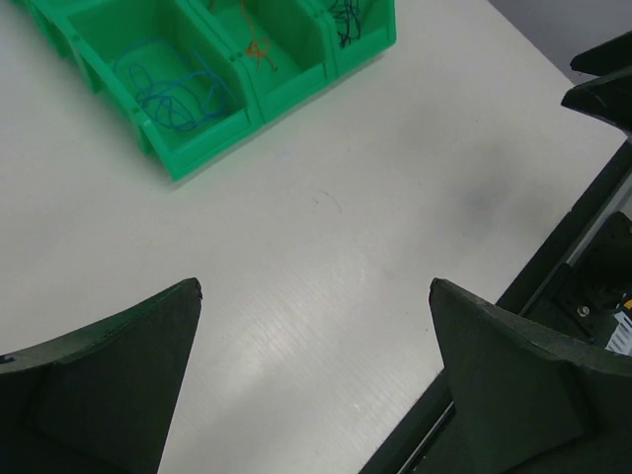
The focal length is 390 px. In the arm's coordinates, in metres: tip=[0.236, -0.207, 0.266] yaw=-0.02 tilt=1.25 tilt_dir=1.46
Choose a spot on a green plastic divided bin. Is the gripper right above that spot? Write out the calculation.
Green plastic divided bin: pixel (123, 43)
Going straight down, the gripper lands at: (252, 346)
Offset right in the image ~ -0.164 m
Offset up in the image ~ 0.321 m
Image right, in the arm's axes = (cos(yaw), sin(yaw)) = (cos(-0.02), sin(-0.02)) = (1.000, -0.020)
Image up, in the arm's axes = (-sin(yaw), cos(yaw)) = (0.020, 1.000)
Move = offset right * image right + offset up * image up = -0.164 * (1.000, -0.020) + 0.321 * (0.020, 1.000) = (-0.158, 0.324) m
Target = tip + move = (0.236, -0.207) + (-0.158, 0.324) = (0.078, 0.117) m
Distance to move = sqrt((-0.158)**2 + 0.324**2) = 0.360 m
Lined up (within 0.02 m)? 0.360 >= 0.02, so no
